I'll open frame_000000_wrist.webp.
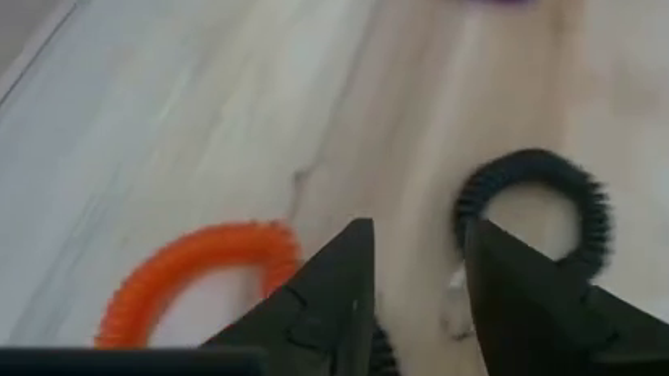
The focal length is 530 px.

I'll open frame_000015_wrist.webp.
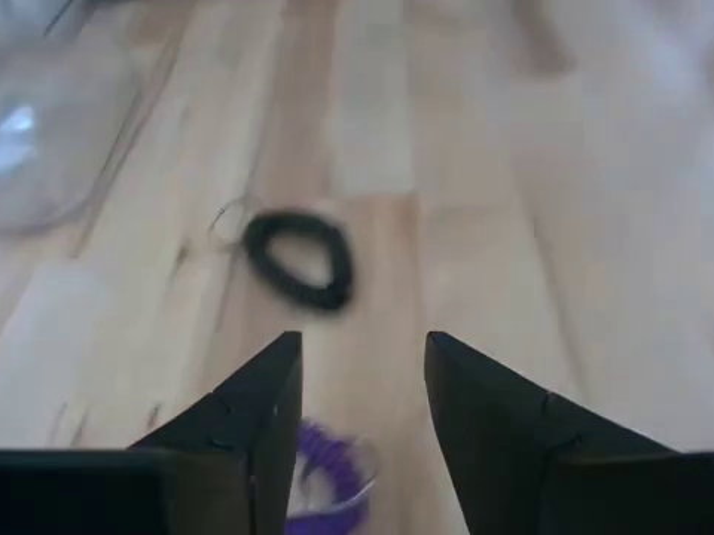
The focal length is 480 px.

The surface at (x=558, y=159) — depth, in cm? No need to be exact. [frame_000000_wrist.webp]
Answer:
17
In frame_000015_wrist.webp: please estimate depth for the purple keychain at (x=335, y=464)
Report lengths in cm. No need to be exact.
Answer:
14
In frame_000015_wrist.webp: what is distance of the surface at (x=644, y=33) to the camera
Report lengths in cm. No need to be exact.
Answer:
27
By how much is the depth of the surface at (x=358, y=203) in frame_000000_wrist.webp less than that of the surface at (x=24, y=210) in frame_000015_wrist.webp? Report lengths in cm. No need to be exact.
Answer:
8
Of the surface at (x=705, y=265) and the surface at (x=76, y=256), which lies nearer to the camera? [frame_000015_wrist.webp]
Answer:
surface at (x=705, y=265)
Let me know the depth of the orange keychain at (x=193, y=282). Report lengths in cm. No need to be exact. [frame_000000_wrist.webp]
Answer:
15
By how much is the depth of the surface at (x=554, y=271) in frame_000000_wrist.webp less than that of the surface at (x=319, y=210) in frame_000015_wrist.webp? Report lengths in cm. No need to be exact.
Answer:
14
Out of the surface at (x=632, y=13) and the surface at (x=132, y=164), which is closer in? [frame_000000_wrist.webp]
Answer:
surface at (x=132, y=164)
